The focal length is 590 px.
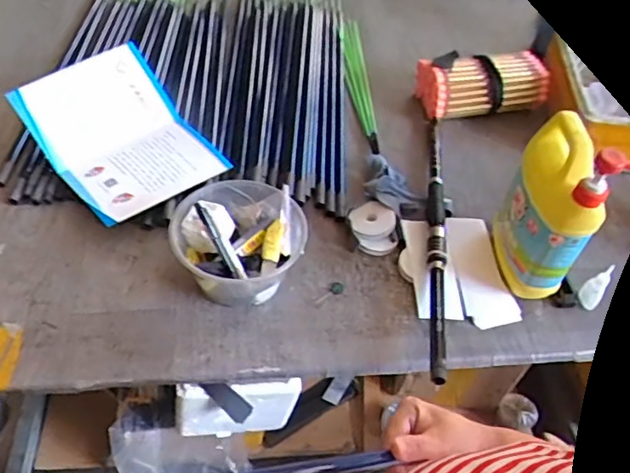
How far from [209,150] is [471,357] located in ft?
1.627

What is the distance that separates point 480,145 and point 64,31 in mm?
886

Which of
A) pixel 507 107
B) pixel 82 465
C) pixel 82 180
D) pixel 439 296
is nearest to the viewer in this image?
pixel 439 296

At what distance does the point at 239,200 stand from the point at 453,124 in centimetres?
45.6

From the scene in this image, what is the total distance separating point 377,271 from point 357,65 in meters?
0.554

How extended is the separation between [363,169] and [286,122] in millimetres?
867

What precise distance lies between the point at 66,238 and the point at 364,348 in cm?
43.4

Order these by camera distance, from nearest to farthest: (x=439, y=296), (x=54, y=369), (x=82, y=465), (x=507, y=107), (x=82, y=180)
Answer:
(x=54, y=369) < (x=439, y=296) < (x=82, y=180) < (x=507, y=107) < (x=82, y=465)

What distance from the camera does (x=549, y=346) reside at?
765 mm

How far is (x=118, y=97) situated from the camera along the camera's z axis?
3.065ft

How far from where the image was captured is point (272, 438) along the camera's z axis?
132.3cm

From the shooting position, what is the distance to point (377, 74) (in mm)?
1137

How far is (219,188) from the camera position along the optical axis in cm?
78.2

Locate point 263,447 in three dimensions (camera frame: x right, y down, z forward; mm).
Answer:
(-114, 468, 1306)

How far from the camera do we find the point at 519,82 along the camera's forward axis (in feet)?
3.493

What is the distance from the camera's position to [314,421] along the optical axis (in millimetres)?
1347

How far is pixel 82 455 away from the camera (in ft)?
4.136

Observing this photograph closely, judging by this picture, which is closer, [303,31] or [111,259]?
[111,259]

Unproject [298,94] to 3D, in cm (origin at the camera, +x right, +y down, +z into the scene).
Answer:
(-4.7, -40.7, 168.3)

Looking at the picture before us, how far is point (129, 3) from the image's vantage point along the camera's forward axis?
1263 mm

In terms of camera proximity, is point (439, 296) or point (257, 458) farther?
point (257, 458)

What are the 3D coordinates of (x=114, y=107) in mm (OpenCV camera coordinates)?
(-314, -202, 926)

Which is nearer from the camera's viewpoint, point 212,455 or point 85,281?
point 85,281
